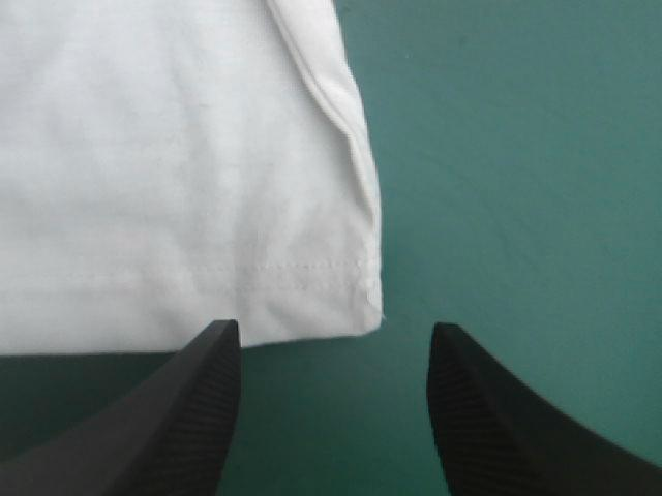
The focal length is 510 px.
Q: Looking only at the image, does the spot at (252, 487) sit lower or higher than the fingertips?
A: Lower
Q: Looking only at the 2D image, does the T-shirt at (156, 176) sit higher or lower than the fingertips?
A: Higher
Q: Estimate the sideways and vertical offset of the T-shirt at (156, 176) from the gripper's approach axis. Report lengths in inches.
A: 1.9 inches left, then 1.5 inches up
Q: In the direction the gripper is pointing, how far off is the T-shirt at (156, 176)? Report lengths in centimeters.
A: Approximately 3.0 centimeters
